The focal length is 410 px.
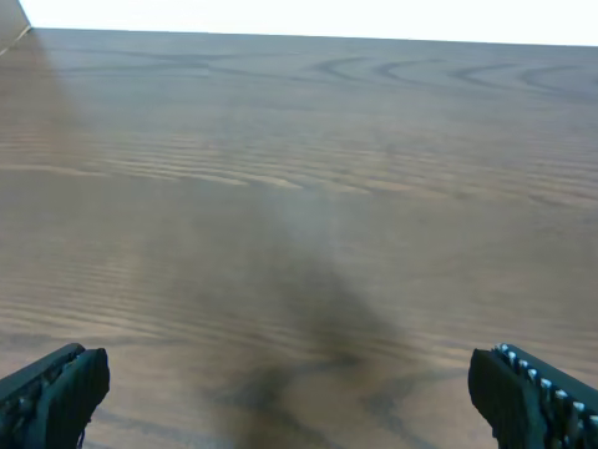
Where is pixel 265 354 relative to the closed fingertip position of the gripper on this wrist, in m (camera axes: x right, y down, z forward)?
(-0.024, 0.071, 0.229)

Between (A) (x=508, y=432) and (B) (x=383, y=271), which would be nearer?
(A) (x=508, y=432)

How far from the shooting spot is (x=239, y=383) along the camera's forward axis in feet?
1.017

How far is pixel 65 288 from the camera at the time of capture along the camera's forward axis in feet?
1.189

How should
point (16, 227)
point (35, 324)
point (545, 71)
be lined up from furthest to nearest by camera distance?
point (545, 71) > point (16, 227) > point (35, 324)

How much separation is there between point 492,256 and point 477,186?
9.2 cm

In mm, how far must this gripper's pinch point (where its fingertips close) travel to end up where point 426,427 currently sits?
244

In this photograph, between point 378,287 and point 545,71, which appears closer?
point 378,287

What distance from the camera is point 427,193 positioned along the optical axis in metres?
0.434

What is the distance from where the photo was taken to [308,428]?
290 millimetres

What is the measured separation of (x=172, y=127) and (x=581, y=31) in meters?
0.623

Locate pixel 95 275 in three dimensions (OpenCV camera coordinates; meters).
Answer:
(-0.190, 0.047, 0.372)

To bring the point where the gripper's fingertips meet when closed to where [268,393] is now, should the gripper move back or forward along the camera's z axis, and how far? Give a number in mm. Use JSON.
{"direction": "forward", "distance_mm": 210}

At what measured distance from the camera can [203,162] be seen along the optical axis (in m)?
0.468

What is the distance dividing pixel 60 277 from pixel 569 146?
57.1cm

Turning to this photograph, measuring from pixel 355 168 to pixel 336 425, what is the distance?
0.269 m

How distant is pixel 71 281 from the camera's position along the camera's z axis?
36.7 centimetres

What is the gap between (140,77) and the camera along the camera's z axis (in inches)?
23.14

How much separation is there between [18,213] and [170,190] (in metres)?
0.161

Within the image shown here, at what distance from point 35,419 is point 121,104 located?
54.5cm

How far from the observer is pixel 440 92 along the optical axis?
1.813ft

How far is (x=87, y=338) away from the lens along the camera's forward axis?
0.332 m

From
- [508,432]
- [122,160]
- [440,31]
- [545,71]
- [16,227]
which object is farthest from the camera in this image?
[440,31]

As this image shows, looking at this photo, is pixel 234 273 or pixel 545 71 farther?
pixel 545 71

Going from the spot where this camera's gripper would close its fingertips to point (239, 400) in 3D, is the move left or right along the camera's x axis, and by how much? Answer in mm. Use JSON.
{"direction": "left", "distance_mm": 42}

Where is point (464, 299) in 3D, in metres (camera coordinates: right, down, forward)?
(0.143, 0.065, 0.353)

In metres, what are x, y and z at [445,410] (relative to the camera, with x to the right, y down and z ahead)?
(0.107, 0.136, 0.297)
